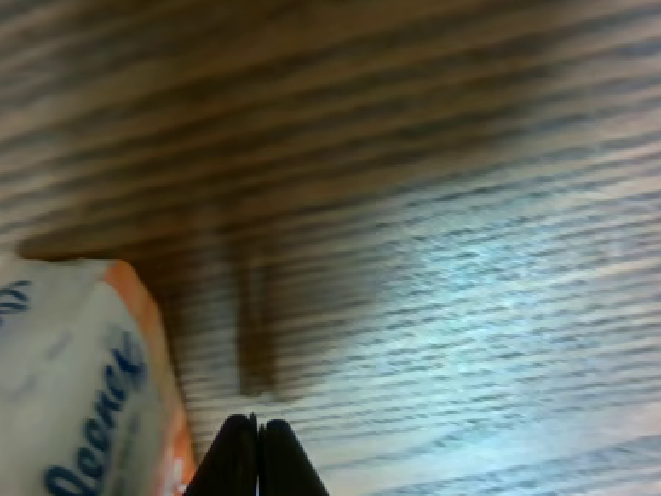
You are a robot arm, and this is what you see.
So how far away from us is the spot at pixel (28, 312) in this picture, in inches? 2.8 in.
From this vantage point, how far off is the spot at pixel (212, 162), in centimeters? 7.7 cm.
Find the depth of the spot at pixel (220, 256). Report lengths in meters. 0.086 m.
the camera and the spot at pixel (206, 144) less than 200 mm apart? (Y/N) Y.
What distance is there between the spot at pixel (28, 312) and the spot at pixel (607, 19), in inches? 3.2 in.
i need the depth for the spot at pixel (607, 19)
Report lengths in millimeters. 67 mm.
